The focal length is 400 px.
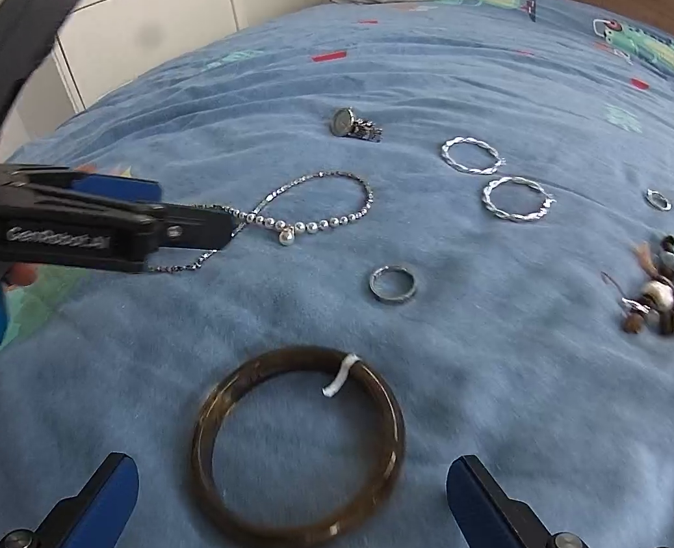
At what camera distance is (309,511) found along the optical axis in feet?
0.355

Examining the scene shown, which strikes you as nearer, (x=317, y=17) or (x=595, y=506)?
(x=595, y=506)

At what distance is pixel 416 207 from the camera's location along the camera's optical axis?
0.212 m

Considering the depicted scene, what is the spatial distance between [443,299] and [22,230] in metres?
0.158

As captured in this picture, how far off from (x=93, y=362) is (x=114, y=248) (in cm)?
7.9

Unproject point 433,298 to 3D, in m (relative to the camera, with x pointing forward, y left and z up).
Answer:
(0.165, -0.041, -0.009)

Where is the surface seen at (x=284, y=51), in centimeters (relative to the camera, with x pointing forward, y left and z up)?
(52.3, 6.6, 33.2)

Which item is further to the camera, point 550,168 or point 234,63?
point 234,63

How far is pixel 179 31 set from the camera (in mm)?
1115

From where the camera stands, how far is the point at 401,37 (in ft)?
1.754

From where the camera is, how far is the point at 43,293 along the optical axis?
0.205 m

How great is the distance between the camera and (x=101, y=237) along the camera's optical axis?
0.113m

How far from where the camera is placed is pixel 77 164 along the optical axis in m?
0.339

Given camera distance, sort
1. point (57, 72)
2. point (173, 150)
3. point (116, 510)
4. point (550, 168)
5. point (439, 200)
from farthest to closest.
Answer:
point (57, 72)
point (173, 150)
point (550, 168)
point (439, 200)
point (116, 510)

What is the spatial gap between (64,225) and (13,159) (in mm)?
624

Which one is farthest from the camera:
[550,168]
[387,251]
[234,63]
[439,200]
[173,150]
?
[234,63]

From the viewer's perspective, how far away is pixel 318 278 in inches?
7.12

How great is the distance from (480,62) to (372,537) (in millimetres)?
510

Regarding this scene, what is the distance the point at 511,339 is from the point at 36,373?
223 millimetres

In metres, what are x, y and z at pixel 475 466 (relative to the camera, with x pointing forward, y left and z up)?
(0.095, -0.039, -0.050)

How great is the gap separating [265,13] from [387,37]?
3.928 feet

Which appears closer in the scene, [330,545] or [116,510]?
[116,510]

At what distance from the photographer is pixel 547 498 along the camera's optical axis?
10.1 cm
